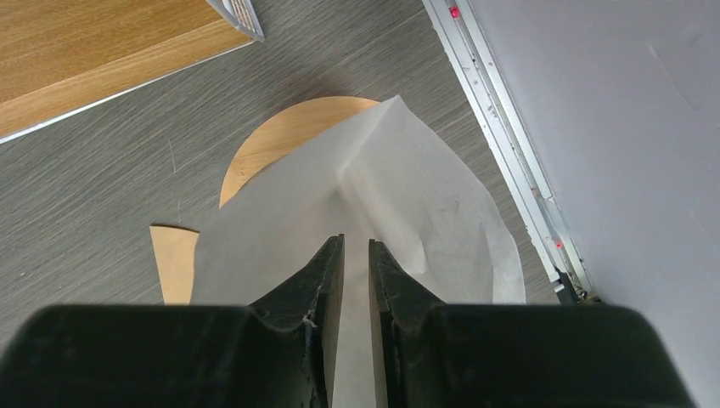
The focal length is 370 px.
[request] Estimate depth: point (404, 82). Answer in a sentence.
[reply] Looking through the camera, point (404, 82) is about 30.1 cm away.
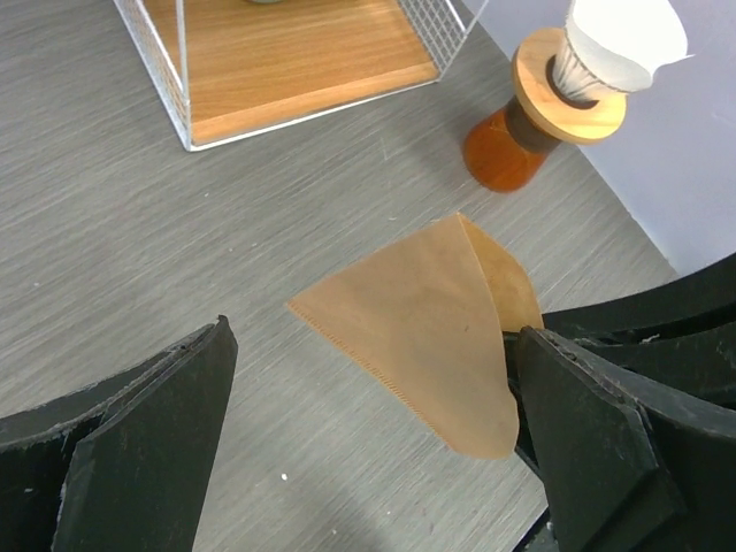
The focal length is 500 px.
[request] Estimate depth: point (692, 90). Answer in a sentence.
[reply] Looking through the camera, point (692, 90) is about 53.3 cm away.
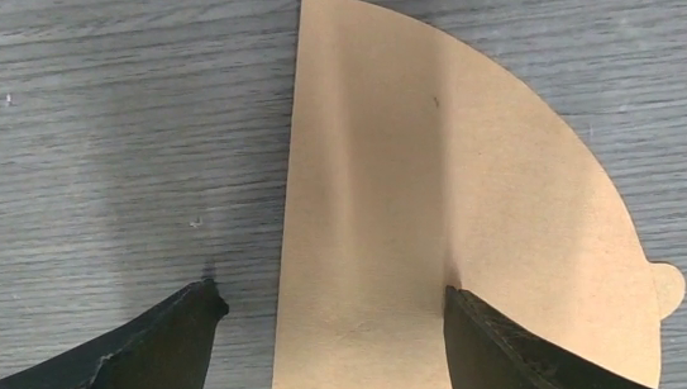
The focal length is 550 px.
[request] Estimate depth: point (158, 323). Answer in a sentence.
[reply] Looking through the camera, point (158, 323) is about 10.8 cm away.
